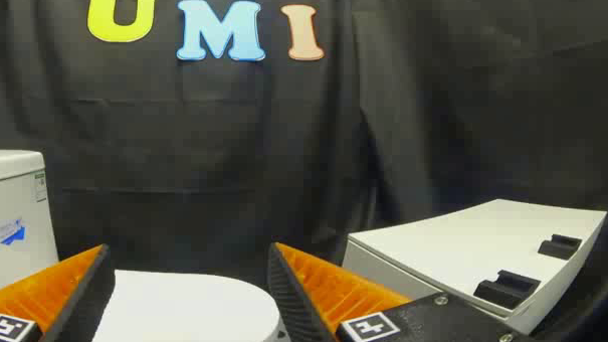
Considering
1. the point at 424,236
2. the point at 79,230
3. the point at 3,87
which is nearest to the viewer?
the point at 424,236

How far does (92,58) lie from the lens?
37.36 inches

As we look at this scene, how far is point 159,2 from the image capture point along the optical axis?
1.035 m

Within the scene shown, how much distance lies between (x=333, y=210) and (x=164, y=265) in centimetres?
74.6

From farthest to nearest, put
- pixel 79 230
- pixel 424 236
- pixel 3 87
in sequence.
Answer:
pixel 79 230 → pixel 3 87 → pixel 424 236

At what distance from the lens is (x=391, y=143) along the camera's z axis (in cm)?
112.7

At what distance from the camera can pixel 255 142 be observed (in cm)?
126.1

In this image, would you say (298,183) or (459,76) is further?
(298,183)

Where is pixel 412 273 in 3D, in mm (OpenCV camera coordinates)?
(161, 167, 412)

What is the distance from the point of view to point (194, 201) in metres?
1.210

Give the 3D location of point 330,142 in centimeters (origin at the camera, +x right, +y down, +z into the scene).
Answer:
(11.0, -13.2, 135.4)

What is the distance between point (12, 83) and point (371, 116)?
4.571ft

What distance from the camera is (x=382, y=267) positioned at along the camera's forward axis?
477mm

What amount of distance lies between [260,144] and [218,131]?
178 millimetres

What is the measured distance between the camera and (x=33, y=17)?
2.542ft

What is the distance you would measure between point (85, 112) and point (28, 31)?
0.458 metres

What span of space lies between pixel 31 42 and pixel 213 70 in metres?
0.755

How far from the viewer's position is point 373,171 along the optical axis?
4.172 feet

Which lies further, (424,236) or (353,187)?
(353,187)

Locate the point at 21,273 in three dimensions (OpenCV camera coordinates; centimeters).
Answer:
(-48.7, 26.9, 41.2)

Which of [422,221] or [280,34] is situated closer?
[422,221]

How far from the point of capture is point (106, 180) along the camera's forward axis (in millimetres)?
1065

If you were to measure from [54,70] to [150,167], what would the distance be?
1.895 feet
